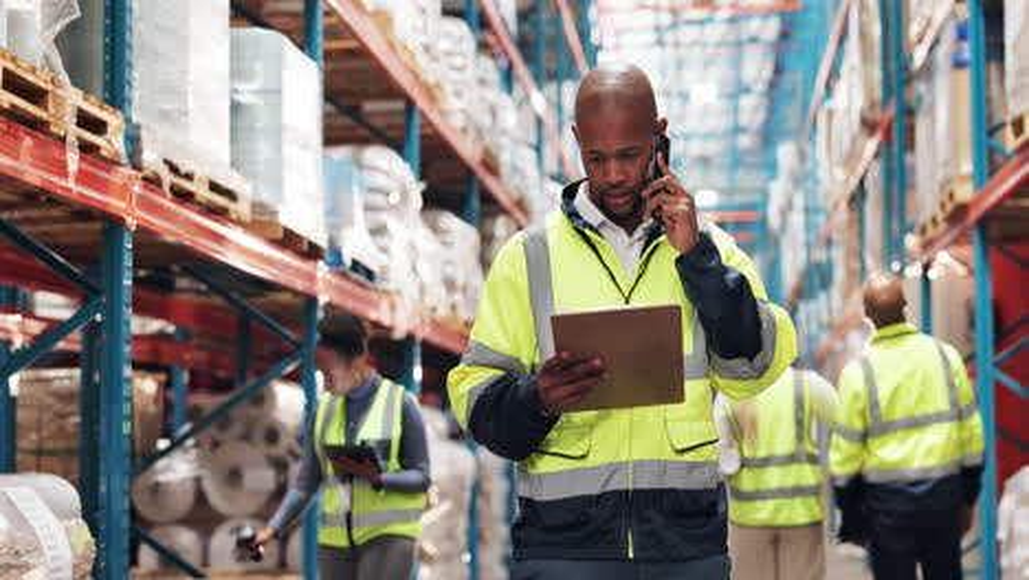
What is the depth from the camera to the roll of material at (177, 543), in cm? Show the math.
Edges: (140, 547), (203, 547)
Physical size across the view ≈ 34.5 cm
Apparent size = 203 - 140 = 63 px
Focal length ≈ 1460 px
Depth = focal length * physical size / apparent size = 1460 * 34.5 / 63 = 799.5 cm
